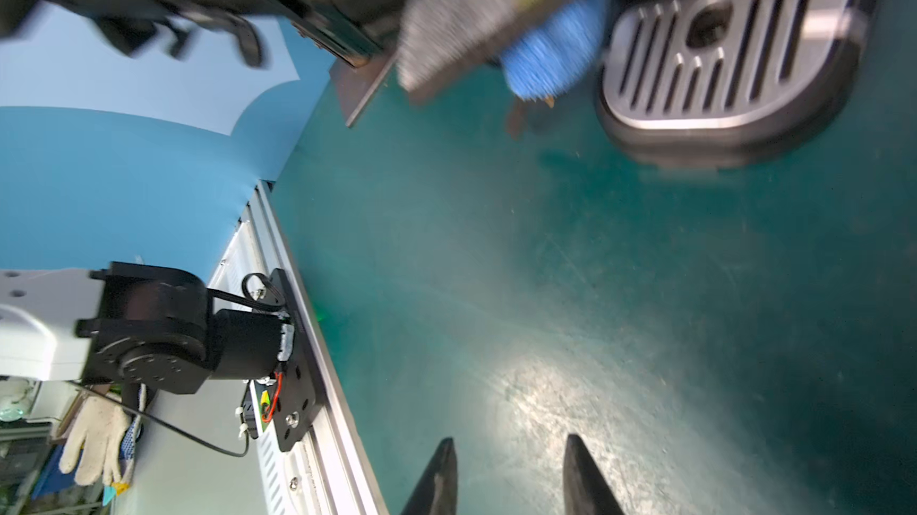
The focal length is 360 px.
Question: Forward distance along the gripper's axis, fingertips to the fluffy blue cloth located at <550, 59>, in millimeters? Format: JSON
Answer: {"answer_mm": 120}

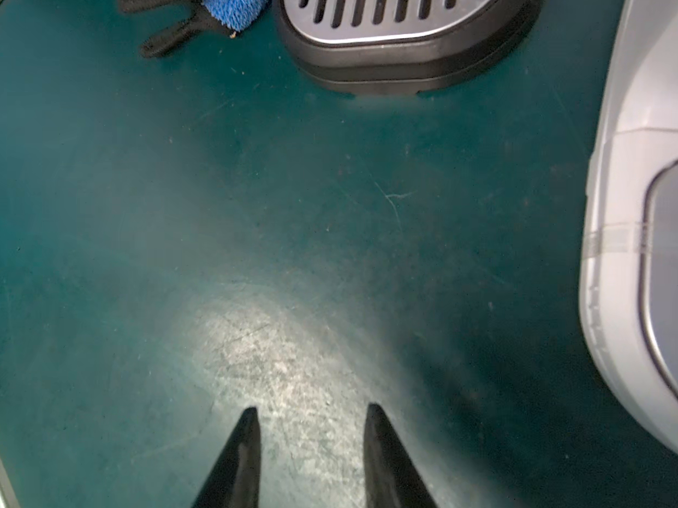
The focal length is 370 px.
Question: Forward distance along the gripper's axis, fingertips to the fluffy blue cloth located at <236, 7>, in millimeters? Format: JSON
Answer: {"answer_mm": 164}

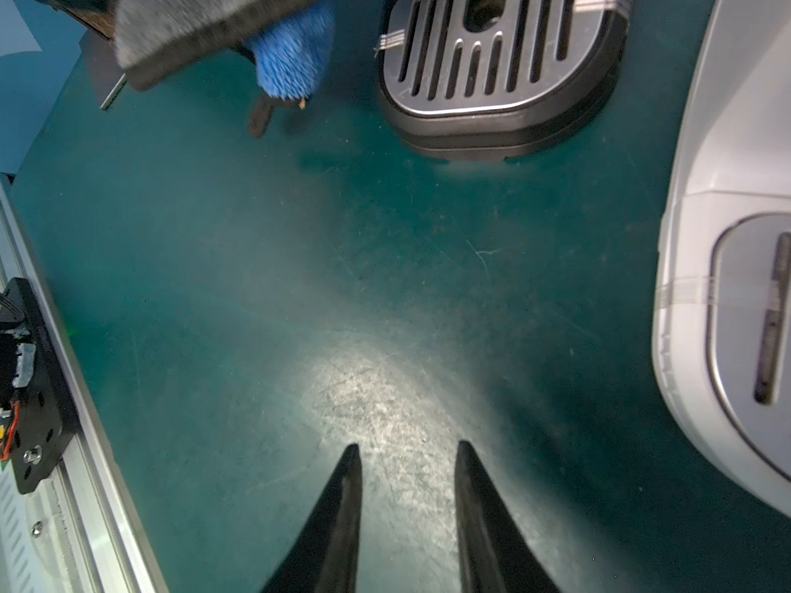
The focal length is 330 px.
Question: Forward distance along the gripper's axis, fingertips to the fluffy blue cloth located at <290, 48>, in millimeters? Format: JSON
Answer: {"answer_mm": 109}

